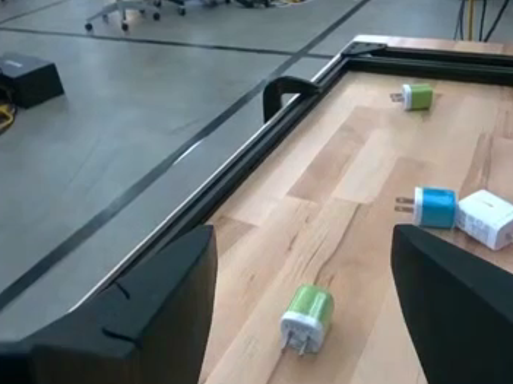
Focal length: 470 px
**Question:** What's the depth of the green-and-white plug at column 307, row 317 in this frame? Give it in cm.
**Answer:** Roughly 31.9 cm.

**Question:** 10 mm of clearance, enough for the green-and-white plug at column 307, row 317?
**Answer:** No.

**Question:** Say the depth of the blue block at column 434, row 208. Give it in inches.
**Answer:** Roughly 16.3 in.

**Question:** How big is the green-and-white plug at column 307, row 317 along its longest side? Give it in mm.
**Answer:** close to 47 mm

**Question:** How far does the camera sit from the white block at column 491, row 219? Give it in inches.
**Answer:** Its depth is about 15.3 in.

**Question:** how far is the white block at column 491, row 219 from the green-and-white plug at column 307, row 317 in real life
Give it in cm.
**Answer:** About 18.2 cm.

